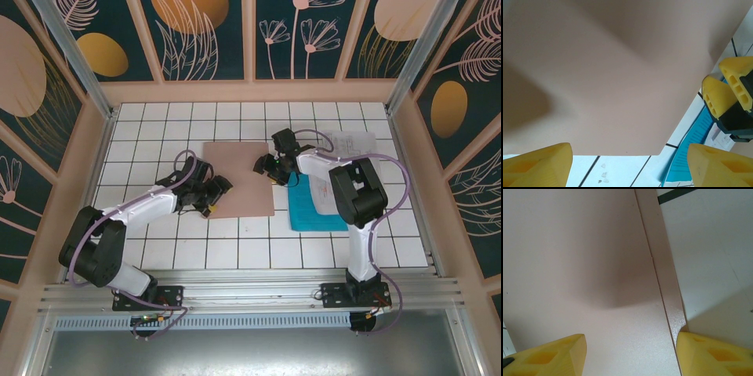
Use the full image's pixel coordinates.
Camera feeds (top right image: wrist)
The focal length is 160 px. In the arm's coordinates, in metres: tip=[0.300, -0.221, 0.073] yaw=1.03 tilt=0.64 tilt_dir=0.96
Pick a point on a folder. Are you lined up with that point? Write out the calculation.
Folder: at (612, 78)
Spot straight below the gripper: (587, 106)
Gap right in the image: about 0.026 m
Gap up in the image: about 0.020 m
Image right, in the arm's axes = (cos(yaw), sin(yaw)) = (cos(1.03), sin(1.03)) = (0.515, 0.857)
Image up, in the arm's axes = (-sin(yaw), cos(yaw)) = (-0.857, 0.515)
Move = gap right * image right + gap up * image up = 0.026 * (0.515, 0.857) + 0.020 * (-0.857, 0.515) = (-0.004, 0.033) m
Goal = tip + move = (0.300, -0.221) + (-0.004, 0.033) = (0.296, -0.188) m
Distance to move = sqrt((-0.004)^2 + 0.033^2) = 0.033 m
Lined up (within 0.02 m)? 0.033 >= 0.02, so no
